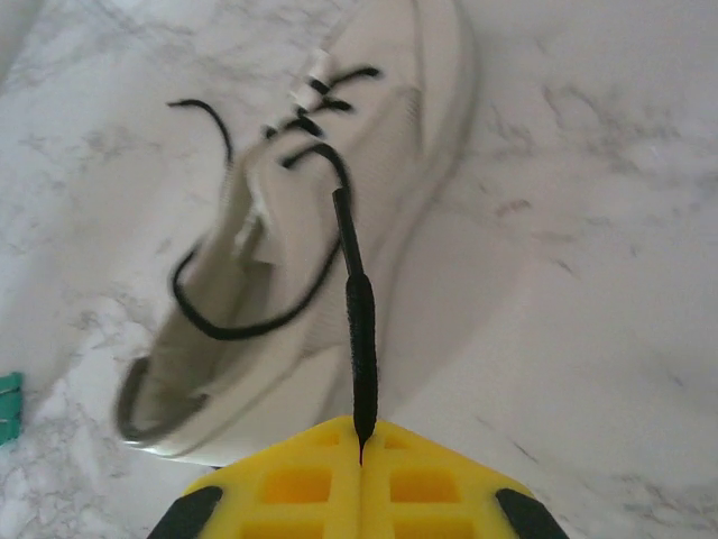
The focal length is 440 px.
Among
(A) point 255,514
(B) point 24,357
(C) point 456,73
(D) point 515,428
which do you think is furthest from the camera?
(B) point 24,357

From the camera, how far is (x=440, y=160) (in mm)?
194

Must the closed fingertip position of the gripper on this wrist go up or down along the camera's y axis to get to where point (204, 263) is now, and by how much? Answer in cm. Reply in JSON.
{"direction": "up", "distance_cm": 4.0}

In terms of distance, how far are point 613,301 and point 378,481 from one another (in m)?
0.129

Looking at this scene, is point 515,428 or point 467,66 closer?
point 515,428

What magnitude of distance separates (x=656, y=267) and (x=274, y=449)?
0.482 feet

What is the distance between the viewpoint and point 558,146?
0.611 feet

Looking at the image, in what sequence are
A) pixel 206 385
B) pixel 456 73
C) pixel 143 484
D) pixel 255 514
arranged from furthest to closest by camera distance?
pixel 143 484, pixel 456 73, pixel 206 385, pixel 255 514

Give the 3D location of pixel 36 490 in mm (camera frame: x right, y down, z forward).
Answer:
(-204, 137, 277)

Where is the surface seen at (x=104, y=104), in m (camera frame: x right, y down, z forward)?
(-0.239, -0.158, 0.411)

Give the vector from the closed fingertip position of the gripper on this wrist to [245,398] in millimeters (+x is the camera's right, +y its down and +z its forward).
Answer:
(-36, 3, 44)

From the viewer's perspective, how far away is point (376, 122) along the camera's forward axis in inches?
6.51

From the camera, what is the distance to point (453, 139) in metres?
0.198

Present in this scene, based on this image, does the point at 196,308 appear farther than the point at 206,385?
Yes

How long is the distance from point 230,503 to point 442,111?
162 millimetres

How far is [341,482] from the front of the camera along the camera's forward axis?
2.61 inches

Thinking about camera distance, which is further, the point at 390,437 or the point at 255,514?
the point at 390,437

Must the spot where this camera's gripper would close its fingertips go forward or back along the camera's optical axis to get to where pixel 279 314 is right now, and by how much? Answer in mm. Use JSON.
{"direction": "forward", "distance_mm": 40}

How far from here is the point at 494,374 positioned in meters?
0.169

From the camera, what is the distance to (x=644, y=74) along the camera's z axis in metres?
0.178

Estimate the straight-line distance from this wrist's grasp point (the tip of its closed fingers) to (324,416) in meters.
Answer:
0.078

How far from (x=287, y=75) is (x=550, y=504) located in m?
0.277

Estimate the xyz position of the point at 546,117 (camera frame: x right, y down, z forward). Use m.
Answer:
(0.083, -0.069, 0.193)

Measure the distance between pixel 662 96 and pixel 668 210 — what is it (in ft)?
0.163

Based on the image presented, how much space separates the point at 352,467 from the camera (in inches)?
2.77

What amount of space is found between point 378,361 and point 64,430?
22.8 centimetres

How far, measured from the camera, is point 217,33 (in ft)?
1.162
